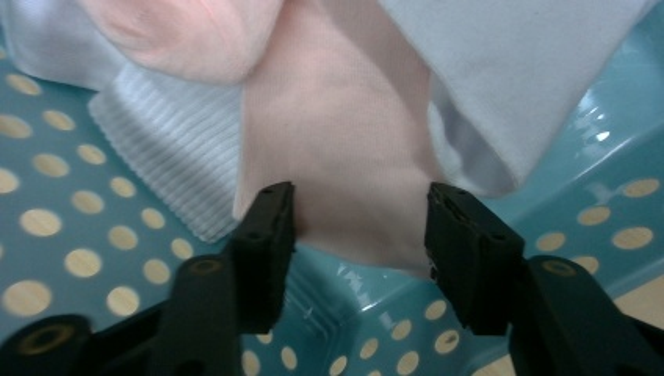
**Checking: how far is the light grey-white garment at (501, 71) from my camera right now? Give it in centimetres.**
Maybe 8.0 centimetres.

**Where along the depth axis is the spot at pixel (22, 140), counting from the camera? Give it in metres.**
It's about 0.102 metres away.

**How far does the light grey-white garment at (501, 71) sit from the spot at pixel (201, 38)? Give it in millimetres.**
Just about 80 millimetres.

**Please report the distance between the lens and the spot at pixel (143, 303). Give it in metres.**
The depth is 0.101 metres.

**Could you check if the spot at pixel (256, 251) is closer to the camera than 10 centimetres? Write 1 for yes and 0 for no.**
1

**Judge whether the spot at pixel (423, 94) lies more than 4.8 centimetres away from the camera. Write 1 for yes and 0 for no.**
1

